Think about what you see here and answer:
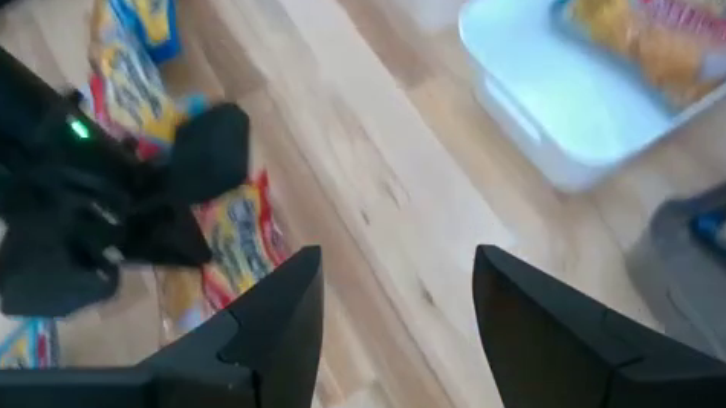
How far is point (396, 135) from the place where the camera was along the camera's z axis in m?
0.402

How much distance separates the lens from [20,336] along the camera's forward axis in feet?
1.189

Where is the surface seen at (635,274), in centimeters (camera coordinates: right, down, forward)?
(18.0, 4.6, 33.3)

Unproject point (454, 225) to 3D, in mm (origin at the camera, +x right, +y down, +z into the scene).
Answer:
(67, 15, 370)

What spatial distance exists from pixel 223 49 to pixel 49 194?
27.1 cm

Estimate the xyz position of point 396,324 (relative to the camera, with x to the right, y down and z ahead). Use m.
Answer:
(0.024, 0.085, 0.356)

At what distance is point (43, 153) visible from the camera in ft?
0.762

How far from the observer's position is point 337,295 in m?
0.371

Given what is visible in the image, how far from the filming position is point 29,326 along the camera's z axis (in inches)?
14.32

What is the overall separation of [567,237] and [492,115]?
10.5 cm

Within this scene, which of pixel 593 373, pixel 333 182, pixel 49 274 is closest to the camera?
pixel 593 373

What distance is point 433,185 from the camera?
0.383 meters

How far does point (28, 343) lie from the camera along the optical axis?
0.357m

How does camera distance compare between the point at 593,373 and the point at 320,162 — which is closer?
the point at 593,373

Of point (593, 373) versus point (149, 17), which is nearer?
point (593, 373)

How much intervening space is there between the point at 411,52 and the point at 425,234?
0.527 ft

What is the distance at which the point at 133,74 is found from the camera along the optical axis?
0.404 metres

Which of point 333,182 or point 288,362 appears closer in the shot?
point 288,362

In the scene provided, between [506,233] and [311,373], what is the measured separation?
11.50 inches

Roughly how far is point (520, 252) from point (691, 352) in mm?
300

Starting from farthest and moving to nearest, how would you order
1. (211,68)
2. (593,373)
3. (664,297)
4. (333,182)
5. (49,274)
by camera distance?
(211,68), (333,182), (664,297), (49,274), (593,373)

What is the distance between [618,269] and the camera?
0.339 m
